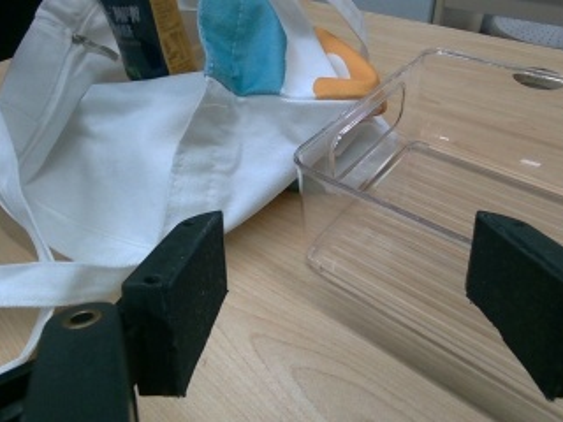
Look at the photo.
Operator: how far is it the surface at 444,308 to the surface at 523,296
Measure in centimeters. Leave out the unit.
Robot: 13.4
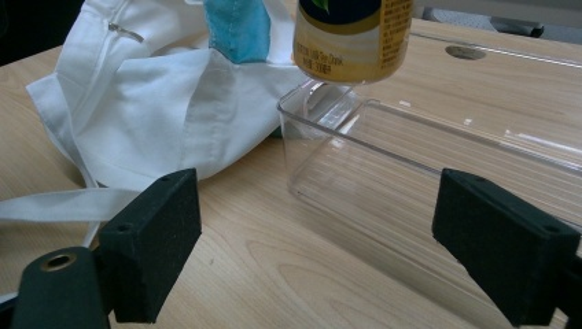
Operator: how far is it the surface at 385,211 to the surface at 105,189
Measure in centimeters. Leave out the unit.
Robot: 19.9
